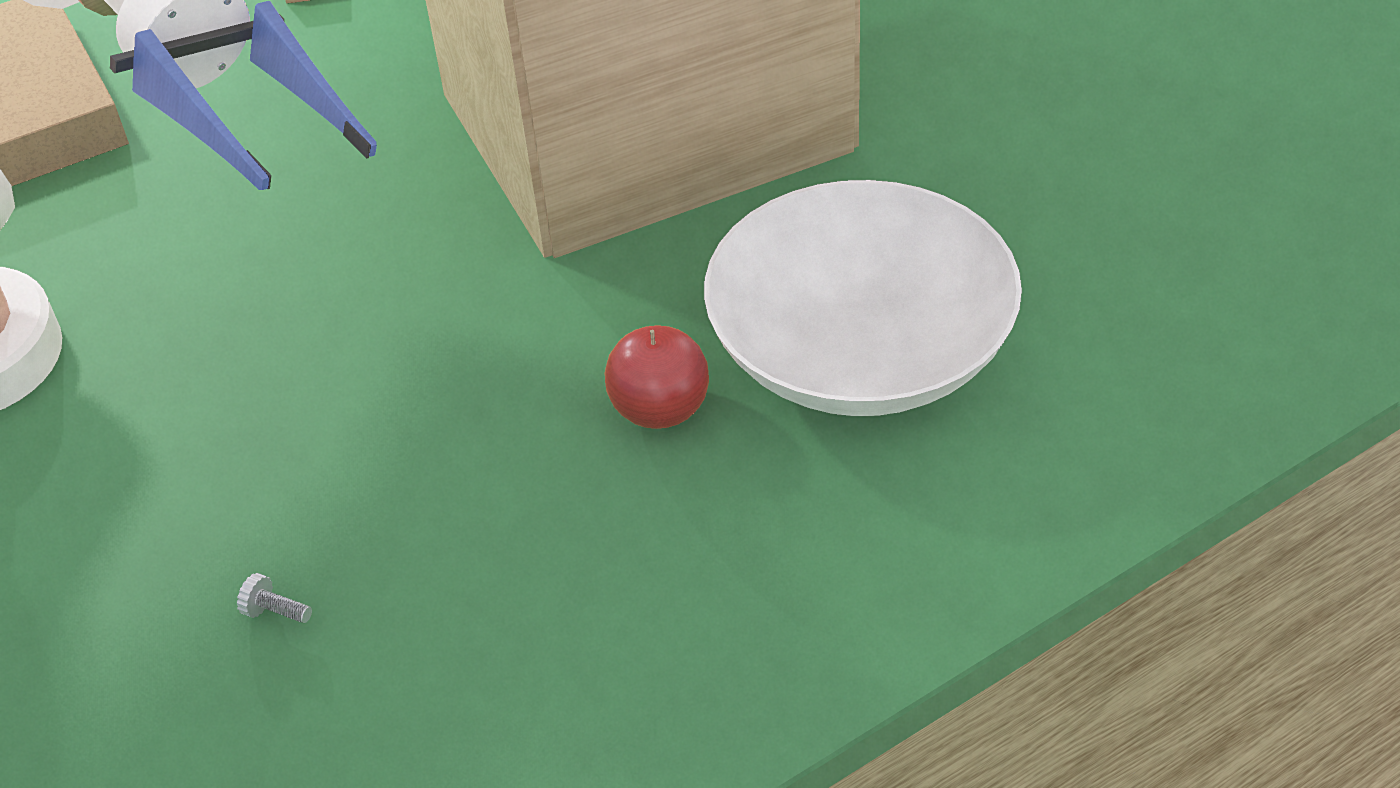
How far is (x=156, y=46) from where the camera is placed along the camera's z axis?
0.986 metres

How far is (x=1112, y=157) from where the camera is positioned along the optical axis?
1264 mm

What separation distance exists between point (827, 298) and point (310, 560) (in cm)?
35.8

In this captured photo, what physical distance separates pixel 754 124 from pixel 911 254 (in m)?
0.138

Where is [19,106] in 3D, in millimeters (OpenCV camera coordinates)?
(-474, -200, 1308)

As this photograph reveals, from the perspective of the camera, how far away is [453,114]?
4.377 ft

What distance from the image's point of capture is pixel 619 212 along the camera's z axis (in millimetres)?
1225

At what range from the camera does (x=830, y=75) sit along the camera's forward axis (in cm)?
122.5

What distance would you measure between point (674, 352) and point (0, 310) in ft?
1.386

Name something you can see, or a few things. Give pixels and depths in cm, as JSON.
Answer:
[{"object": "bolt", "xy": [264, 598], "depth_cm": 103.2}]

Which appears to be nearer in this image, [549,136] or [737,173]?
[549,136]

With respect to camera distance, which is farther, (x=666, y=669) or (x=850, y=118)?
(x=850, y=118)

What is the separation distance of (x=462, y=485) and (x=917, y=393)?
271 millimetres

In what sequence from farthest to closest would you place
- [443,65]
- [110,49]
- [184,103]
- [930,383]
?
1. [110,49]
2. [443,65]
3. [930,383]
4. [184,103]

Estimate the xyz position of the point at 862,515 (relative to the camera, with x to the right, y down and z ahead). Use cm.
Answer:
(9.2, 6.9, 106.8)

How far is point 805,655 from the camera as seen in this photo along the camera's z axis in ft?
3.299

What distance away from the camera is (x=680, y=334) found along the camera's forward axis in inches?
43.34

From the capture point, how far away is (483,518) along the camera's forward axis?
108.2 centimetres
